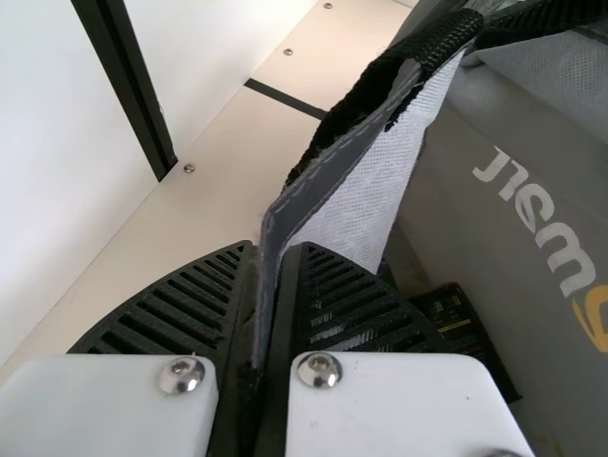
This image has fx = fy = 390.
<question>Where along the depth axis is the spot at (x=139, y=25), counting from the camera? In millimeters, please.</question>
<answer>334 millimeters, roughly.</answer>
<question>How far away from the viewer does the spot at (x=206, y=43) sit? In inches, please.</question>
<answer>Roughly 17.1 inches.</answer>
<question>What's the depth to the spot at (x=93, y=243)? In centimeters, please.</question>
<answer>Estimated at 42.1 centimeters.</answer>
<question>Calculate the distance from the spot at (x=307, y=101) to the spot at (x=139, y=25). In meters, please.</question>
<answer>Straight line: 0.272 meters.</answer>
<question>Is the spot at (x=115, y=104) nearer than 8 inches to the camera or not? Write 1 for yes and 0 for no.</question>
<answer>0</answer>
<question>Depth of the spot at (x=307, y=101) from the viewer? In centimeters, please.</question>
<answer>I'd say 56.1 centimeters.</answer>
